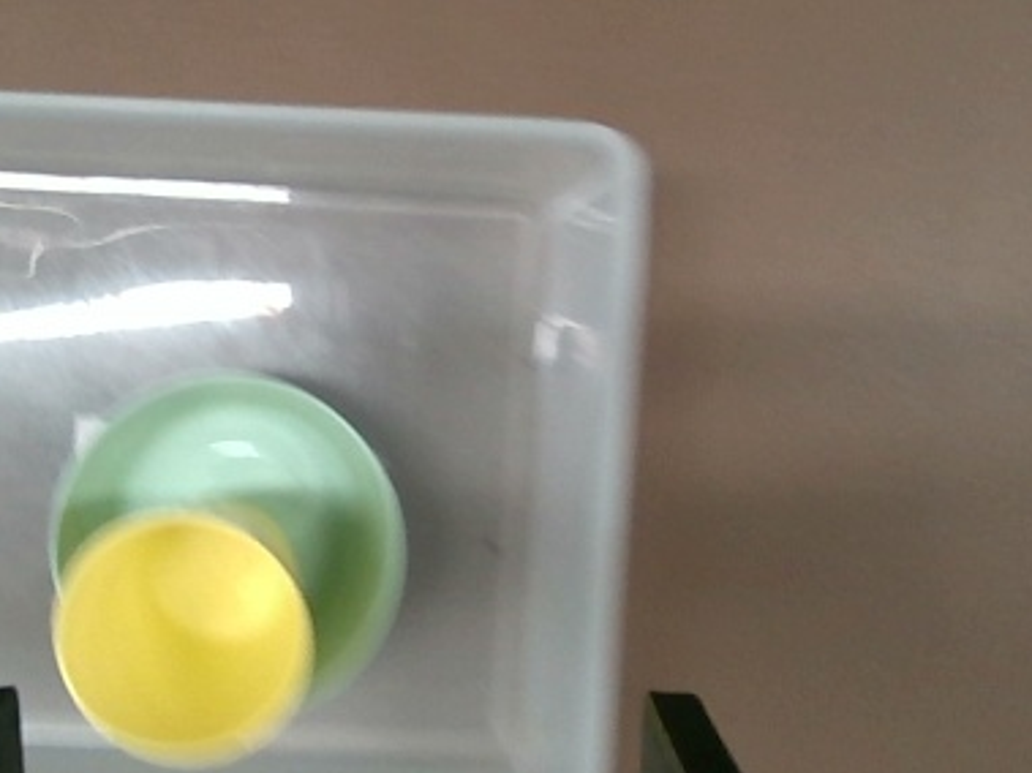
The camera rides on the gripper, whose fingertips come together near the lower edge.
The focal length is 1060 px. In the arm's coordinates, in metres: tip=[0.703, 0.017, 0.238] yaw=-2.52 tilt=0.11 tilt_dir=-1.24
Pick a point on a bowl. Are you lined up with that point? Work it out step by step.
Bowl: pixel (325, 510)
Going straight down, the gripper lands at: (353, 536)
Error right in the picture ~ -0.010 m
Error up in the picture ~ 0.008 m
Picture right, in the arm's axes = (cos(yaw), sin(yaw)) = (cos(-2.52), sin(-2.52)) = (-0.813, -0.582)
Picture up, in the arm's axes = (-sin(yaw), cos(yaw)) = (0.582, -0.813)
Move = error right * picture right + error up * picture up = -0.010 * (-0.813, -0.582) + 0.008 * (0.582, -0.813) = (0.013, -0.001) m
New position = tip + move = (0.703, 0.017) + (0.013, -0.001) = (0.716, 0.016) m
Distance to move = sqrt(0.013**2 + (-0.001)**2) = 0.013 m
Lined up (within 0.02 m)? 0.013 < 0.02, so yes
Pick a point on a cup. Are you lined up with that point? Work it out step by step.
Cup: pixel (186, 638)
Going straight down, the gripper lands at: (353, 536)
Error right in the picture ~ -0.050 m
Error up in the picture ~ -0.021 m
Picture right, in the arm's axes = (cos(yaw), sin(yaw)) = (cos(-2.52), sin(-2.52)) = (-0.813, -0.582)
Picture up, in the arm's axes = (-sin(yaw), cos(yaw)) = (0.582, -0.813)
Move = error right * picture right + error up * picture up = -0.050 * (-0.813, -0.582) + (-0.021) * (0.582, -0.813) = (0.028, 0.046) m
New position = tip + move = (0.703, 0.017) + (0.028, 0.046) = (0.731, 0.063) m
Distance to move = sqrt(0.028**2 + 0.046**2) = 0.054 m
Lined up (within 0.02 m)? 0.054 >= 0.02, so no
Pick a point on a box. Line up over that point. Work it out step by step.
Box: pixel (600, 510)
Going straight down, the gripper lands at: (353, 536)
Error right in the picture ~ 0.077 m
Error up in the picture ~ 0.016 m
Picture right, in the arm's axes = (cos(yaw), sin(yaw)) = (cos(-2.52), sin(-2.52)) = (-0.813, -0.582)
Picture up, in the arm's axes = (-sin(yaw), cos(yaw)) = (0.582, -0.813)
Move = error right * picture right + error up * picture up = 0.077 * (-0.813, -0.582) + 0.016 * (0.582, -0.813) = (-0.053, -0.058) m
New position = tip + move = (0.703, 0.017) + (-0.053, -0.058) = (0.650, -0.041) m
Distance to move = sqrt((-0.053)**2 + (-0.058)**2) = 0.079 m
Lined up before moving (within 0.02 m)? 0.079 >= 0.02, so no
